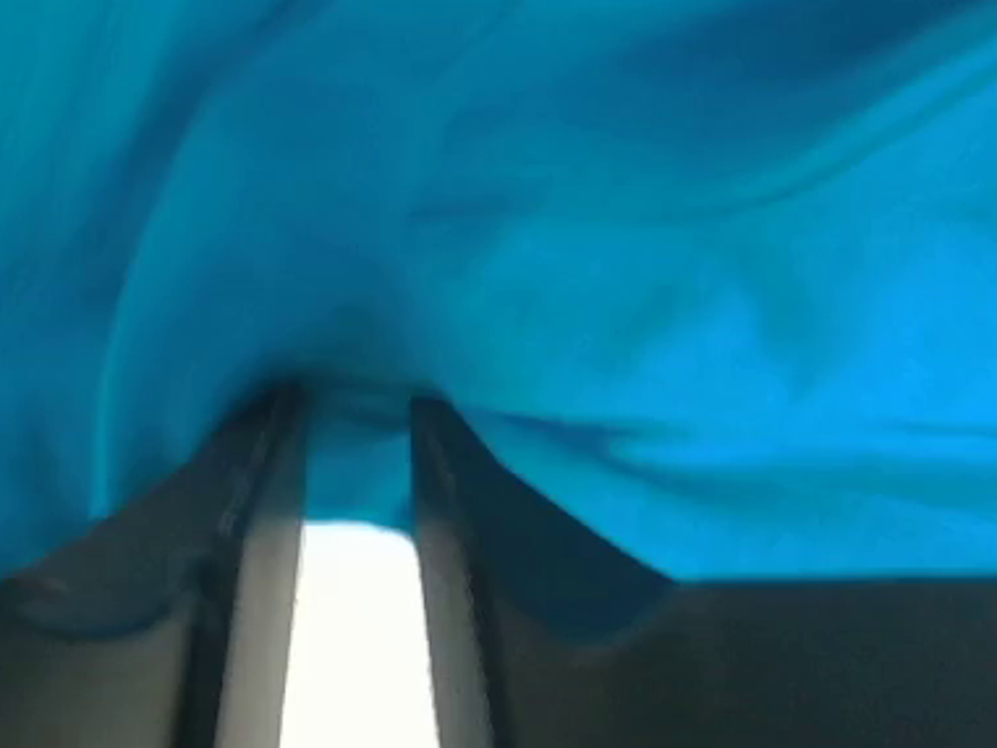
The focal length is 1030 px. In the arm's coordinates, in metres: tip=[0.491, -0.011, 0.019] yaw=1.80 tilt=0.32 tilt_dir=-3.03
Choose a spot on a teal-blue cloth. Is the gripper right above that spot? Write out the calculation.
Teal-blue cloth: pixel (655, 48)
Spot straight below the gripper: (349, 397)
Offset right in the picture ≈ 0.034 m
Offset up in the picture ≈ 0.055 m
Picture right, in the arm's axes = (cos(yaw), sin(yaw)) = (cos(1.80), sin(1.80)) = (-0.227, 0.974)
Picture up, in the arm's axes = (-sin(yaw), cos(yaw)) = (-0.974, -0.227)
Move = offset right * picture right + offset up * picture up = 0.034 * (-0.227, 0.974) + 0.055 * (-0.974, -0.227) = (-0.061, 0.021) m
Goal = tip + move = (0.491, -0.011) + (-0.061, 0.021) = (0.430, 0.010) m
Length of the move = sqrt((-0.061)^2 + 0.021^2) = 0.065 m
Lined up (within 0.02 m)? 0.065 >= 0.02, so no
